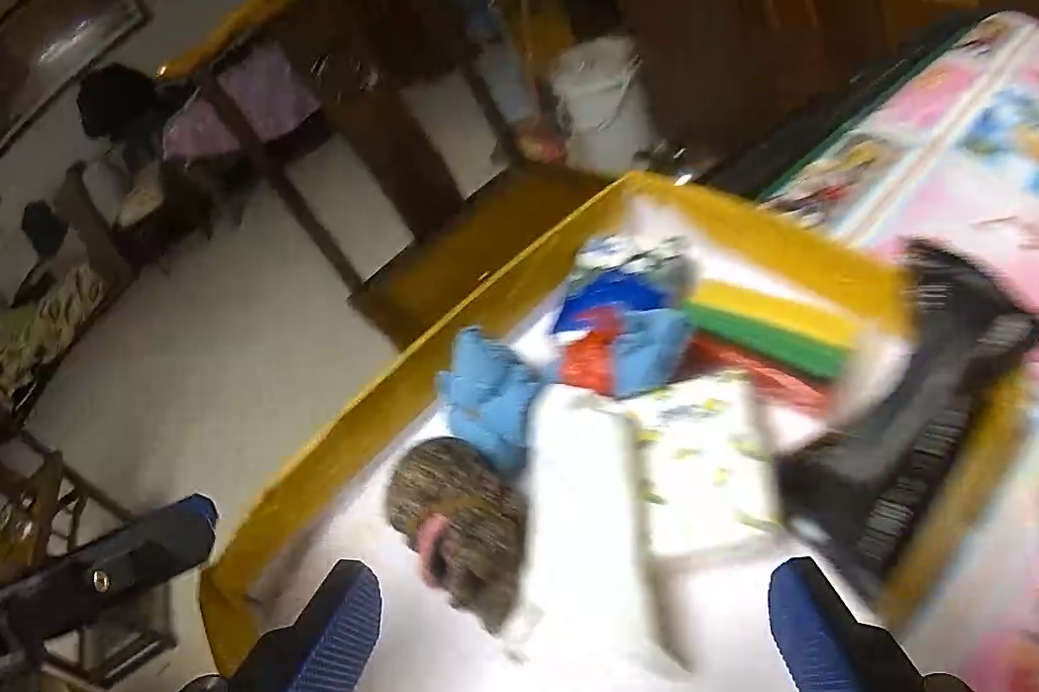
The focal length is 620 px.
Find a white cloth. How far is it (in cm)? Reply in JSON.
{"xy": [588, 500], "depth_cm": 22.2}
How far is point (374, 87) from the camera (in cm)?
84.3
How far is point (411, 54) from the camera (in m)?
3.058
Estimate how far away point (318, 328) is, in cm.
200.5
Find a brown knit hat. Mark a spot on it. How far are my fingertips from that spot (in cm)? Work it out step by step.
Where the fingertips would meet: pixel (580, 580), depth ≈ 12.9 cm
Brown knit hat: pixel (460, 519), depth ≈ 23.1 cm
Ahead = object depth − fingertip depth = 23.1 − 12.9 = 10.2 cm
Right of the fingertips ≈ -4.5 cm
Down from the fingertips ≈ 0.5 cm
Total distance = √(ahead² + right² + down²) = √(10.2² + (-4.5)² + 0.5²) = 11.2 cm
